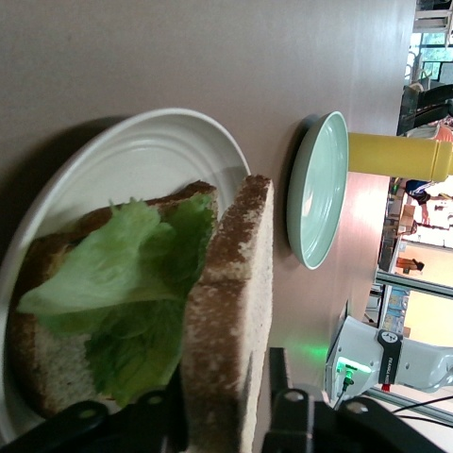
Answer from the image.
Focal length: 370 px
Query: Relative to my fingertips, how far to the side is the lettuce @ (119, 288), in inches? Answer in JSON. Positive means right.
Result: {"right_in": -1.9}
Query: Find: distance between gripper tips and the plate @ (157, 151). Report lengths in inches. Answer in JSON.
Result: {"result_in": 4.9}
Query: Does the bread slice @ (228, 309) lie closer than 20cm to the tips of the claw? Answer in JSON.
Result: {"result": true}
